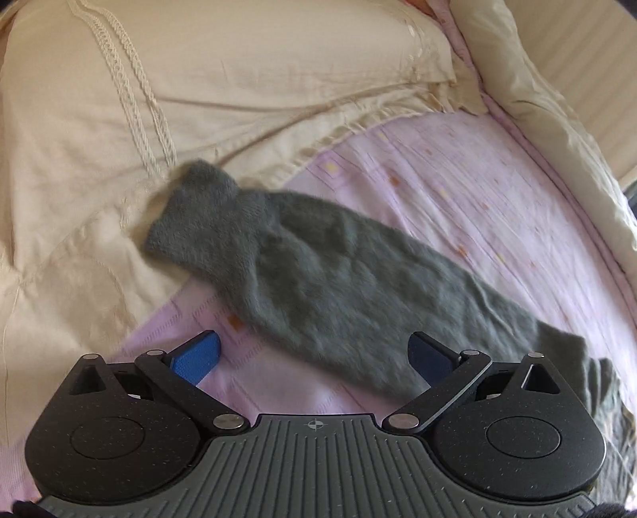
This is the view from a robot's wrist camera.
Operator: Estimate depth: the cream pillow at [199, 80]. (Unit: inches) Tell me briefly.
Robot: Approximately 5.9 inches.
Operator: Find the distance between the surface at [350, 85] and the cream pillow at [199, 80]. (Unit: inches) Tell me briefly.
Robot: They're about 6.5 inches apart.
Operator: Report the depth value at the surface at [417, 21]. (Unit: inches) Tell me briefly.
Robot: It's about 11.9 inches away.
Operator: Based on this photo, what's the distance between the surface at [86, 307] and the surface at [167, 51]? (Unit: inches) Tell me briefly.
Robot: Looks like 6.1 inches.
